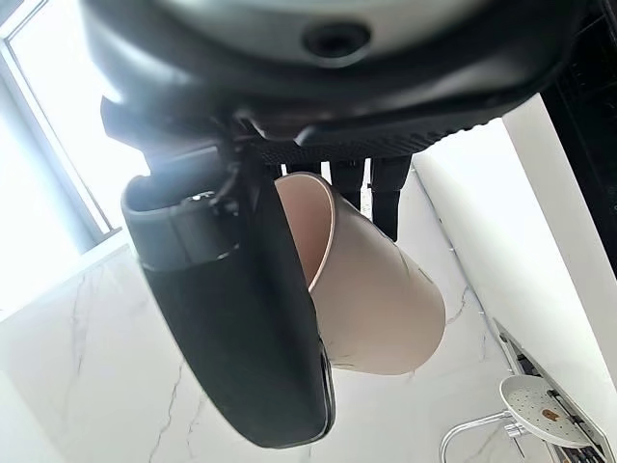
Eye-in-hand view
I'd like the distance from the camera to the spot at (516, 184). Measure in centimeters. 27.4 cm.
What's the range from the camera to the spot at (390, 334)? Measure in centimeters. 13.0 cm.
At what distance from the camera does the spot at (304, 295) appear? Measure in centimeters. 7.5 cm.
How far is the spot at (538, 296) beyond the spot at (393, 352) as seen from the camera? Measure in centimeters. 21.6 cm.
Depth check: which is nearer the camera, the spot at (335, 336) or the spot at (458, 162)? The spot at (335, 336).
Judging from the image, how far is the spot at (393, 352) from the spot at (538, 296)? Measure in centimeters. 32.2 cm.
